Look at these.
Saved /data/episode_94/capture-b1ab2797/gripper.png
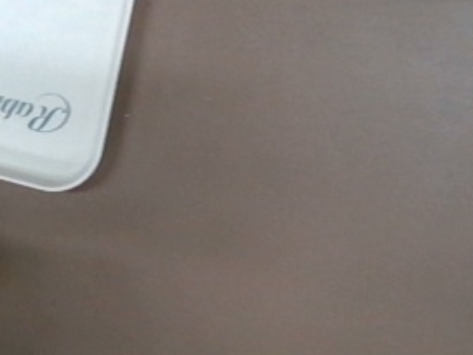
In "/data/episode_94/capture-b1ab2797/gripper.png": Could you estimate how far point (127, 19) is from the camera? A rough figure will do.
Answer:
17 in
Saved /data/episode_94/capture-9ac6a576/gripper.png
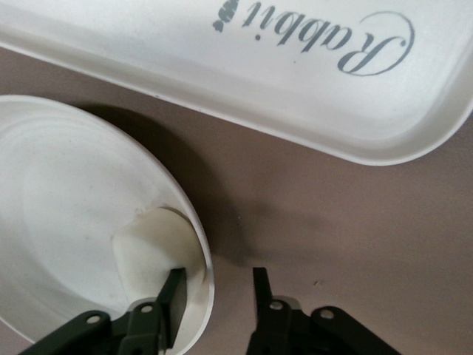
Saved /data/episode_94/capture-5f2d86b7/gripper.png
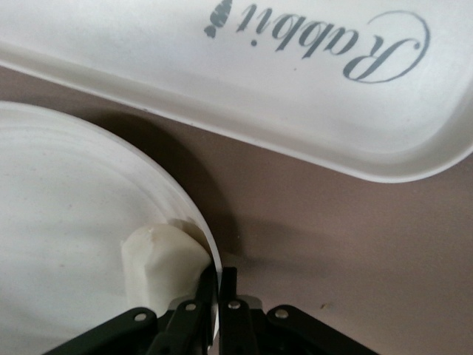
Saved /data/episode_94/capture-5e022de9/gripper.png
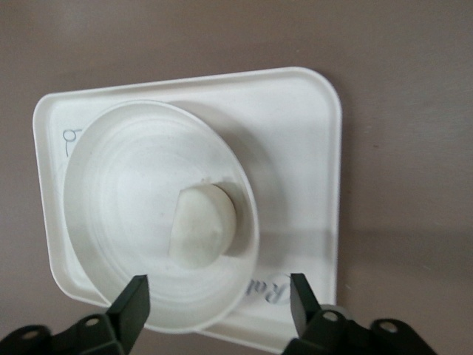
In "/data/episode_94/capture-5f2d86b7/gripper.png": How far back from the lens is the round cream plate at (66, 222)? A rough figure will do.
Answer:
7 in
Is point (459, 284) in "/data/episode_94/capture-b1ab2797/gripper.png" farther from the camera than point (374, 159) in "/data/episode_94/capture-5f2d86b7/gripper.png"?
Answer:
yes
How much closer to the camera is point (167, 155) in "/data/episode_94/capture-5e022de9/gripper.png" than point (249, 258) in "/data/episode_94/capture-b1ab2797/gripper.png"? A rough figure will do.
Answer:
8 in
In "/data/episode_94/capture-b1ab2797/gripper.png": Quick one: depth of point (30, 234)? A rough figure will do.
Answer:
18 in
